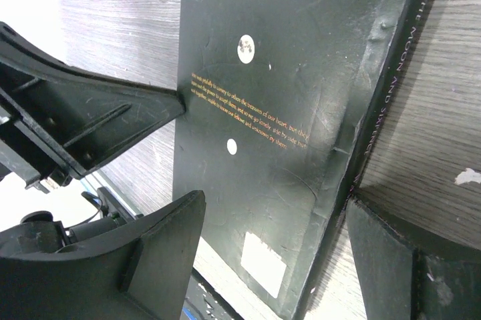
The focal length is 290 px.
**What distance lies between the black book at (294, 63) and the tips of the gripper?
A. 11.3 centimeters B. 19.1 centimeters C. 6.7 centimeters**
C.

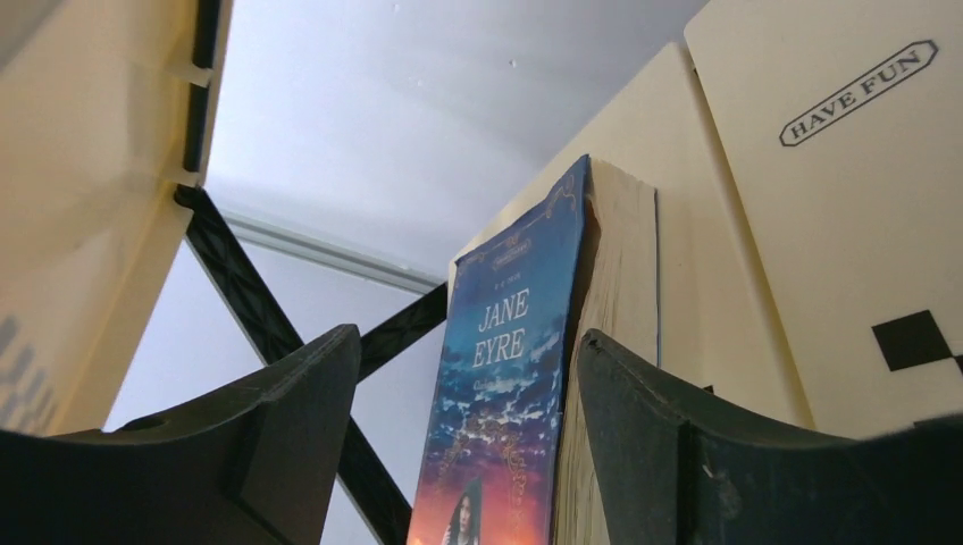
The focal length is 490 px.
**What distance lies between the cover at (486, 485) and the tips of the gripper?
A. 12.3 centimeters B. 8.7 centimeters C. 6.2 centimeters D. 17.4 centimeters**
B.

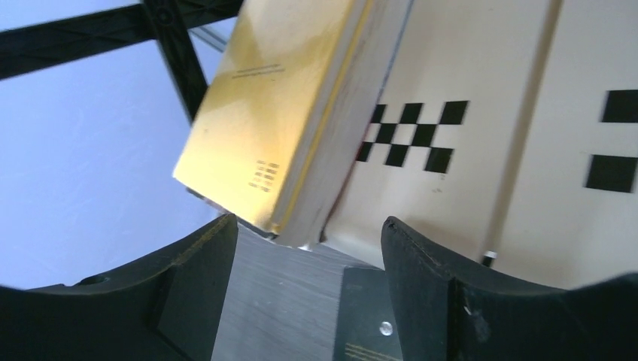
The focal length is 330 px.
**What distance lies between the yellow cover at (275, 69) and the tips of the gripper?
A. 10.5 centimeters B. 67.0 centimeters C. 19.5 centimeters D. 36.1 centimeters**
A.

